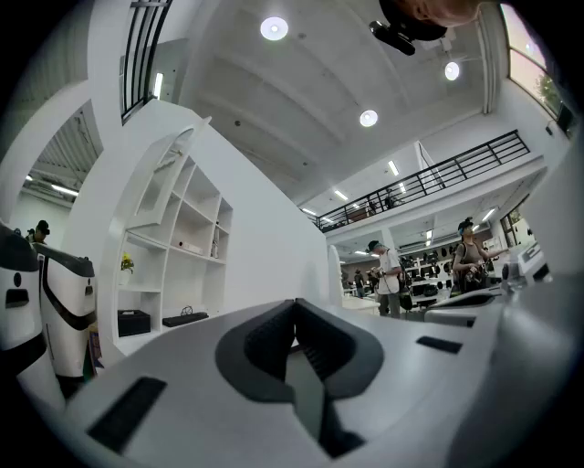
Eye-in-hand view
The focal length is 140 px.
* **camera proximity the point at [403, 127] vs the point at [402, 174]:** point at [403, 127]
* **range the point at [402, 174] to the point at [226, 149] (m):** 6.4
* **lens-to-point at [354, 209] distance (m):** 4.7
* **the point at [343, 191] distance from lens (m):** 6.4
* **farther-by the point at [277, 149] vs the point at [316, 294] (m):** 2.6
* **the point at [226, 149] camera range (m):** 1.9
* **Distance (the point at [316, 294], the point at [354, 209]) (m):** 3.7
